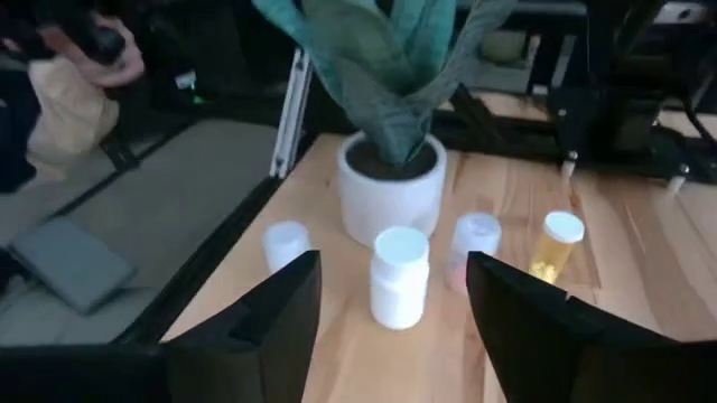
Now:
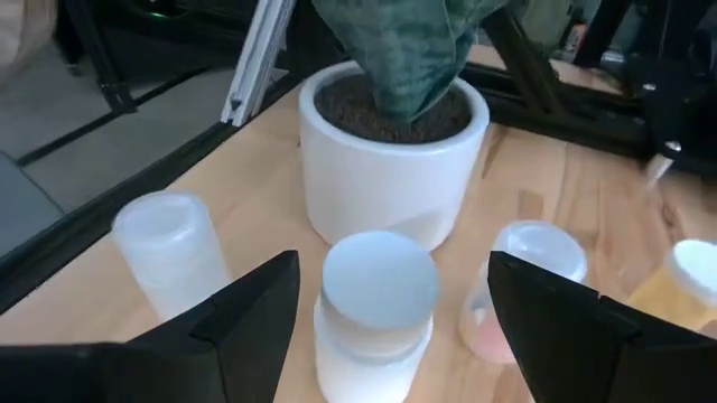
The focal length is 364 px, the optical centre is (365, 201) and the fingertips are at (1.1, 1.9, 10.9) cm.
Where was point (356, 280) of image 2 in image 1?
[392, 249]
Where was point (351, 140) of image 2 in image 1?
[370, 181]
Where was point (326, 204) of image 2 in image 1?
[359, 220]
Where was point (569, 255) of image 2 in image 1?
[494, 228]
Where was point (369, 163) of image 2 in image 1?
[381, 193]
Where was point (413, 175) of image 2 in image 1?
[408, 196]
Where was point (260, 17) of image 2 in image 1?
[289, 104]
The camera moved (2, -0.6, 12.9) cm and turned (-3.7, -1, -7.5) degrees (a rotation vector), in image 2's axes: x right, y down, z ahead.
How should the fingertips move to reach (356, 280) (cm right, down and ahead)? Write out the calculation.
In image 1: (392, 249)
Lens distortion: small
Without the rotation = (392, 249) rotated by (3.7, 1, 7.5) degrees = (393, 229)
Parallax in y = 229 - 280 = -51 px
Pixels from centre = 229 - 201 = 28 px
Depth = (focal length * move down - pixels from centre * move ahead) / parallax = (364 * (-0.6) - 28 * 12.9) / (-51) = (-218.4 - 361.2) / (-51) = -579.6 / (-51) = 11.4 cm
Right of the camera = (x - centre x) * depth / focal length = (356 - 365) * 11.4 / 364 = -0.3 cm
Down from the camera = (y - centre y) * depth / focal length = (280 - 201) * 11.4 / 364 = 2.5 cm
Offset = (right, down, depth) - fingertips = (-0.3, 2.5, 11.4) - (1.1, 1.9, 10.9) = (-1.4, 0.6, 0.5) cm
Between the fingers? yes
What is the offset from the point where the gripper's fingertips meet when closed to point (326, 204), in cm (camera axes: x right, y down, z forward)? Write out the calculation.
In image 1: (359, 220)
Lens distortion: small
Without the rotation = (359, 220) rotated by (3.7, 1, 7.5) degrees = (364, 196)
Parallax in x = 364 - 326 = 38 px
Pixels from centre = 364 - 365 = -1 px
Depth = (focal length * move right - pixels from centre * move ahead) / parallax = (364 * 2 - (-1) * 12.9) / 38 = (728 - (-12.9)) / 38 = 740.9 / 38 = 19.5 cm
Right of the camera = (x - centre x) * depth / focal length = (326 - 365) * 19.5 / 364 = -2.1 cm
Down from the camera = (y - centre y) * depth / focal length = (204 - 201) * 19.5 / 364 = 0.2 cm
Offset = (right, down, depth) - fingertips = (-2.1, 0.2, 19.5) - (1.1, 1.9, 10.9) = (-3.2, -1.7, 8.6) cm
Between the fingers? no
